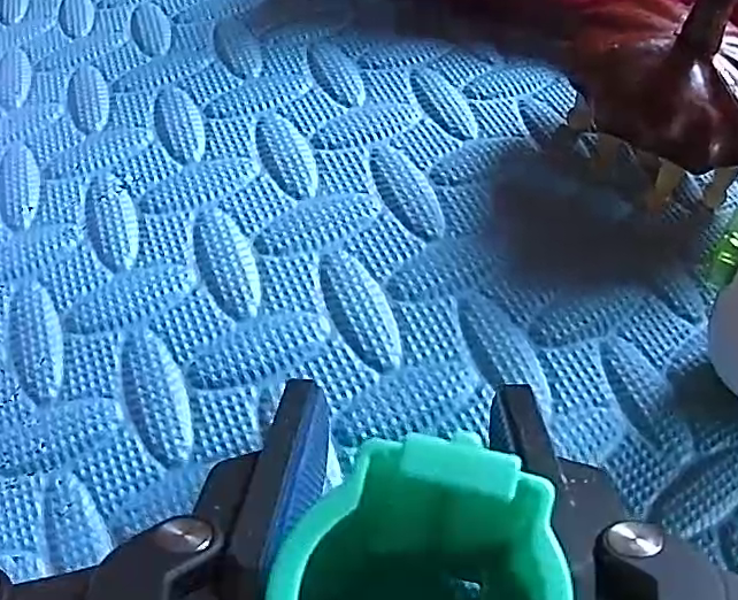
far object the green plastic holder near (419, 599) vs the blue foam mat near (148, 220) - The blue foam mat
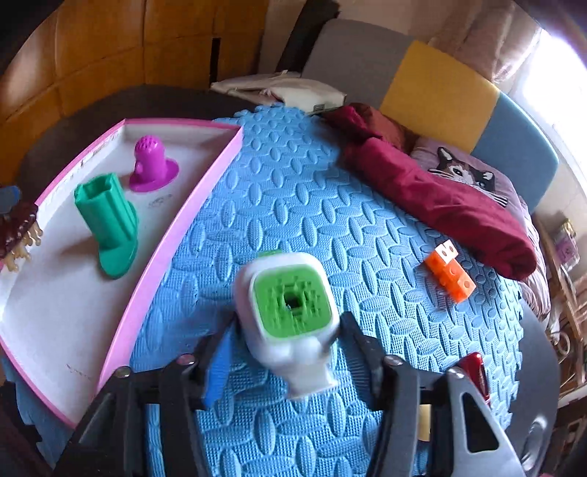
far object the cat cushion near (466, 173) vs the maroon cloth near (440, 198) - The cat cushion
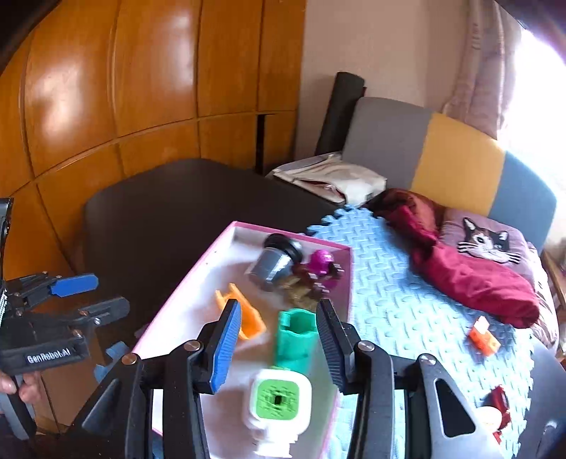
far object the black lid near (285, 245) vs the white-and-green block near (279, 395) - The black lid
